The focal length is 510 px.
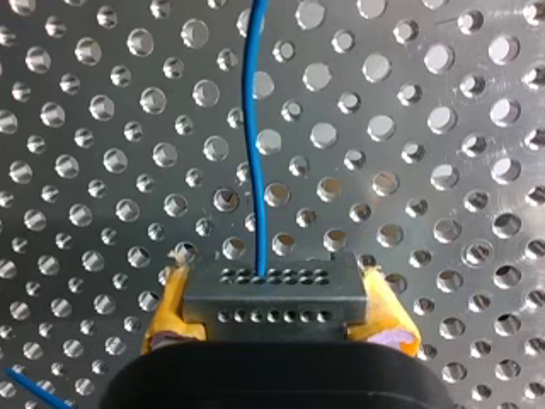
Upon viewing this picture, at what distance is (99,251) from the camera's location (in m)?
0.209

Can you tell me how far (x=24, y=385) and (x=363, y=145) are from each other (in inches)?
7.33

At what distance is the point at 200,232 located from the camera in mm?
202

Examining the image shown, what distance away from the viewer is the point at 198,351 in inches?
3.14

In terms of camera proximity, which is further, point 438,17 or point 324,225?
point 324,225

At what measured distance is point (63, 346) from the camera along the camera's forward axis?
0.741 feet

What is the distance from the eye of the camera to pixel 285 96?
0.596ft

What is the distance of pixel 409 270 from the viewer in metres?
0.195

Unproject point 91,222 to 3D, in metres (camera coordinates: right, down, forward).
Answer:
(-0.073, 0.007, 0.206)

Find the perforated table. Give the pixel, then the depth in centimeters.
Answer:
(499, 171), 18.1 centimeters

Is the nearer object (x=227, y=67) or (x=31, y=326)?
(x=227, y=67)

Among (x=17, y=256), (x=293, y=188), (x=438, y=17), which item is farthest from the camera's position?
(x=17, y=256)

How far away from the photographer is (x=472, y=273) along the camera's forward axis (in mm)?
192

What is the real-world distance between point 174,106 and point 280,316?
0.104 meters

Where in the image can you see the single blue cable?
(252, 128)

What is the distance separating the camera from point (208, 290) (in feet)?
0.373

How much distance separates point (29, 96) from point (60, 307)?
89 millimetres

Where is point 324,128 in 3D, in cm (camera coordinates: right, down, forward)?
(1.8, -2.7, 18.4)

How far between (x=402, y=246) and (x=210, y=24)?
0.105 metres
